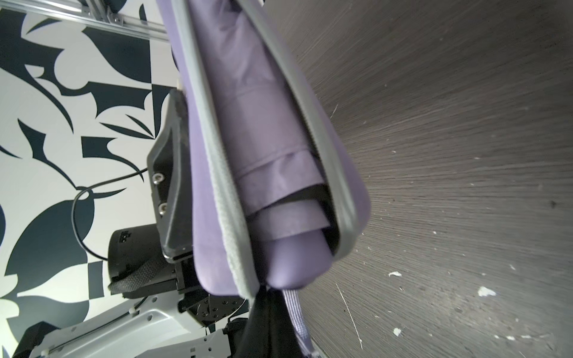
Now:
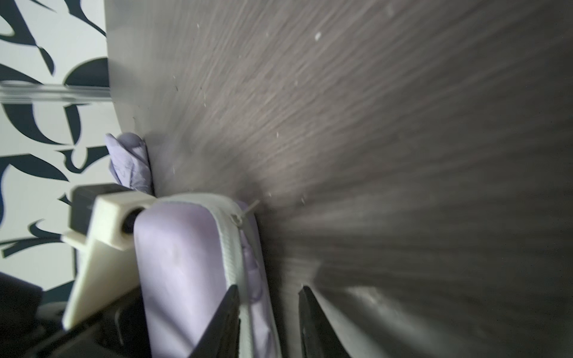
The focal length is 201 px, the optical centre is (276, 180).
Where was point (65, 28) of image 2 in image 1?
out of view
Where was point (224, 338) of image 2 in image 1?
on the gripper
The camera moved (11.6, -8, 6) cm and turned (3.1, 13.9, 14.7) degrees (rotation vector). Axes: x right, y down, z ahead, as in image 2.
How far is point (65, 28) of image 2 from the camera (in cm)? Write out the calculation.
In image 1: out of view, so can't triangulate
Estimated depth: about 41.6 cm
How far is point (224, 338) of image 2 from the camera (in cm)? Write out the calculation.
In image 1: it moves with the camera, so can't triangulate
Estimated depth: about 7.1 cm
